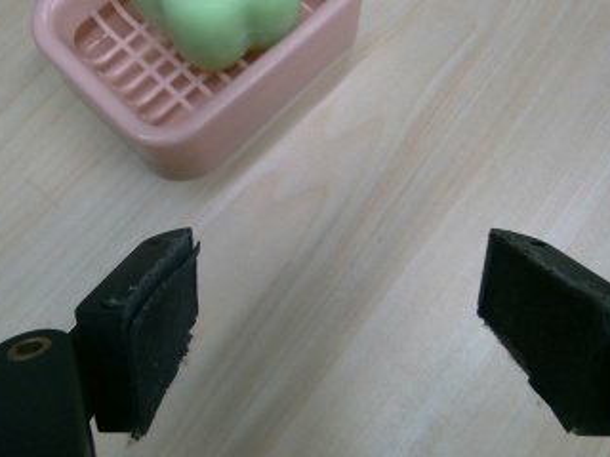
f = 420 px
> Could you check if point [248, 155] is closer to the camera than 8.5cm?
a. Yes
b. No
b. No
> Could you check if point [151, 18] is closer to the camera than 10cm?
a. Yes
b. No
b. No
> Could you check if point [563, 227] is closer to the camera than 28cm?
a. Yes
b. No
a. Yes
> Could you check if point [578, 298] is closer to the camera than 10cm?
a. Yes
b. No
a. Yes
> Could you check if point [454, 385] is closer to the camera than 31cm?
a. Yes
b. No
a. Yes
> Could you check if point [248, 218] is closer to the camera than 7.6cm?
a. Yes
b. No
b. No
